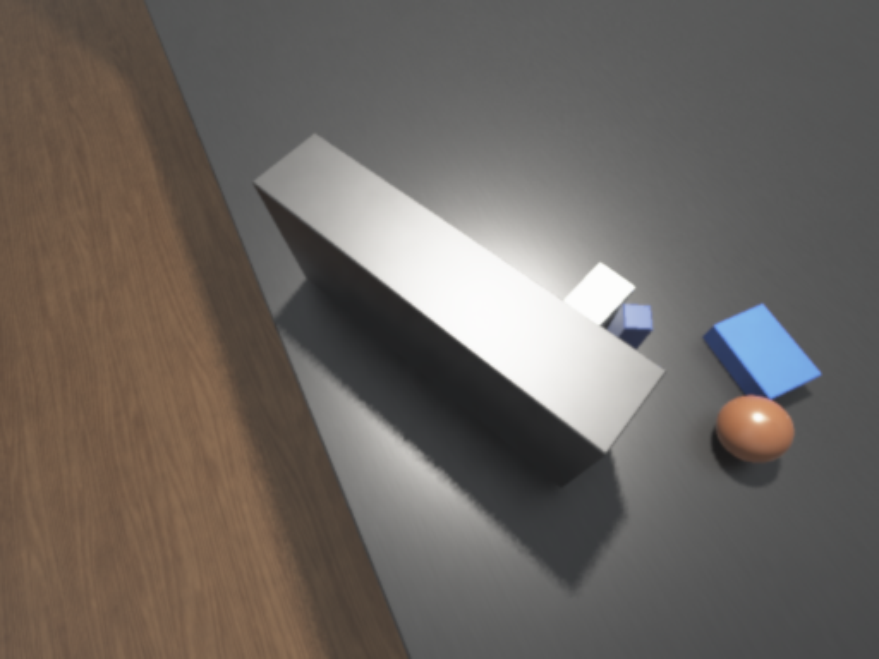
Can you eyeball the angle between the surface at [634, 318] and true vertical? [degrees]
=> 88 degrees.
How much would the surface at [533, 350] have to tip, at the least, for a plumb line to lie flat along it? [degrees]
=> 90 degrees.
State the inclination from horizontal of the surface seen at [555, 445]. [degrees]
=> 90 degrees.
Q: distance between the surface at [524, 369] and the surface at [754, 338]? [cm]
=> 20.9cm.
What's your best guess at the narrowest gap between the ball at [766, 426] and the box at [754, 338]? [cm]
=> 0.5cm.
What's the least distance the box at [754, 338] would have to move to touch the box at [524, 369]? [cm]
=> 10.3cm.
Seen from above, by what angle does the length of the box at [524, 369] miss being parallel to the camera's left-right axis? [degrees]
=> 41 degrees.
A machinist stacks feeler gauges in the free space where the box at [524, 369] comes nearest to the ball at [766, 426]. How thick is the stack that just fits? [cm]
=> 6.8cm.
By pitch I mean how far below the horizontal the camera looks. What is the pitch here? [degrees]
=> 64 degrees.
